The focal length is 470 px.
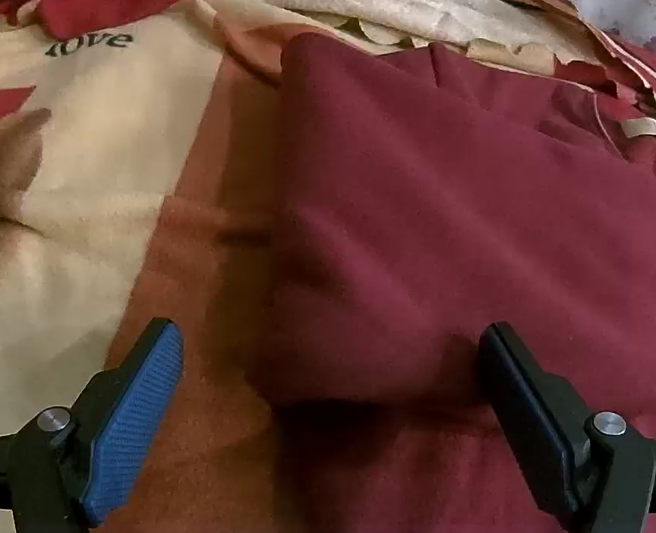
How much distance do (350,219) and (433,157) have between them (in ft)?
0.140

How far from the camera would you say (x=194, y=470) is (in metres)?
0.114

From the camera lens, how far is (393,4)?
0.798 feet

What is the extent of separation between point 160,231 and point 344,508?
3.99 inches

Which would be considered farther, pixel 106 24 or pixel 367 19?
pixel 367 19

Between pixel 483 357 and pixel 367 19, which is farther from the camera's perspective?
pixel 367 19

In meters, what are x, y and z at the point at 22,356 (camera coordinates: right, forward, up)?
(-0.092, 0.118, -0.030)

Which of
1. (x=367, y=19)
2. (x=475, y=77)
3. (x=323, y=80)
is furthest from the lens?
(x=367, y=19)

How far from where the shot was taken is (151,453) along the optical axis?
4.49 inches

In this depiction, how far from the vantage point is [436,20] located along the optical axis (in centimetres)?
25.0

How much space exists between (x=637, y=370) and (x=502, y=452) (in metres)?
0.049

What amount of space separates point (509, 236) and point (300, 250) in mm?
67

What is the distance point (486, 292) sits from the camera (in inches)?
5.01

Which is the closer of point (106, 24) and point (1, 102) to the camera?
point (1, 102)

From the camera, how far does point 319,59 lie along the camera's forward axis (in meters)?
0.175

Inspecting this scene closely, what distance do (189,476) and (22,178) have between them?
11.8 centimetres

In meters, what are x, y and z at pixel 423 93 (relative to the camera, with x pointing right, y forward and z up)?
(0.038, 0.172, 0.067)

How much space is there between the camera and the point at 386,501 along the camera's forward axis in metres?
0.108

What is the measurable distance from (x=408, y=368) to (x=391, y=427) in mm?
18

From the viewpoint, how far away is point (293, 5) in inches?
9.49

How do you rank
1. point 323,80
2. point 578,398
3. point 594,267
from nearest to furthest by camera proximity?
1. point 578,398
2. point 594,267
3. point 323,80

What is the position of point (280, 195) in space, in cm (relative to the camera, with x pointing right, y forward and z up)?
(-1.5, 14.3, 2.2)

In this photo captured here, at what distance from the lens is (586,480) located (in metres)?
0.066
